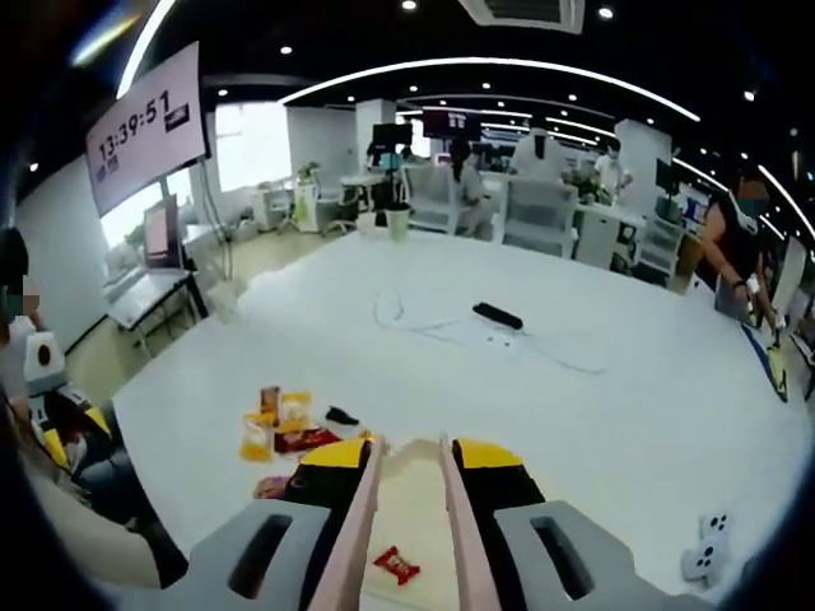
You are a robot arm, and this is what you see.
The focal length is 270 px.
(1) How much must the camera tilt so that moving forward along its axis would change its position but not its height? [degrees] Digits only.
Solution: 32
